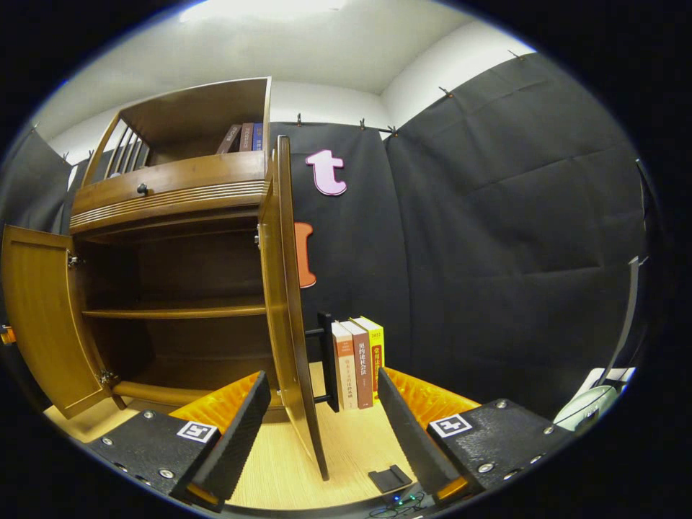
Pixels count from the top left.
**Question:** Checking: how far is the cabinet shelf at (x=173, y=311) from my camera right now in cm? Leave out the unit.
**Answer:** 37.8

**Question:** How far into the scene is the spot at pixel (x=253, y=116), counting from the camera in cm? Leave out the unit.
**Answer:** 71.0

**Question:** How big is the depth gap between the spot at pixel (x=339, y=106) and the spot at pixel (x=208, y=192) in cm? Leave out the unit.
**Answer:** 131.7

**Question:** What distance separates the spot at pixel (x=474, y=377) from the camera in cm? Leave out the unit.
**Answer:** 76.6

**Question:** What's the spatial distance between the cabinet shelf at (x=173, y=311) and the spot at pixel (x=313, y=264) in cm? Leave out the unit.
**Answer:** 69.9

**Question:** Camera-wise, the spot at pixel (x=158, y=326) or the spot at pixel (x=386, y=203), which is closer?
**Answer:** spot at pixel (x=158, y=326)

